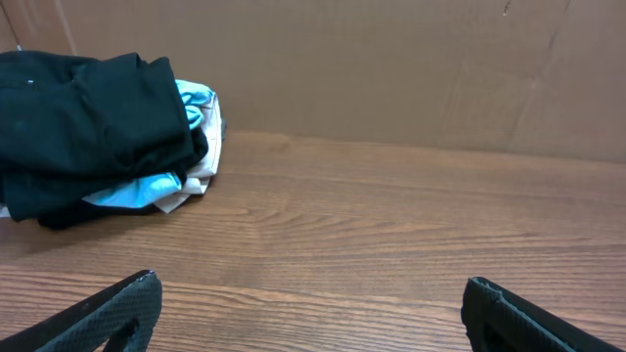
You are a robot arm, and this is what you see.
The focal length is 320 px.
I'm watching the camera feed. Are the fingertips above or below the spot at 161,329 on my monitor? above
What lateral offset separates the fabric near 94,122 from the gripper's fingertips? left: 22.2 centimetres
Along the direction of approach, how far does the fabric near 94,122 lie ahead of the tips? 23.8 centimetres
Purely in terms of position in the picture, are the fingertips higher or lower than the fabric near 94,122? lower
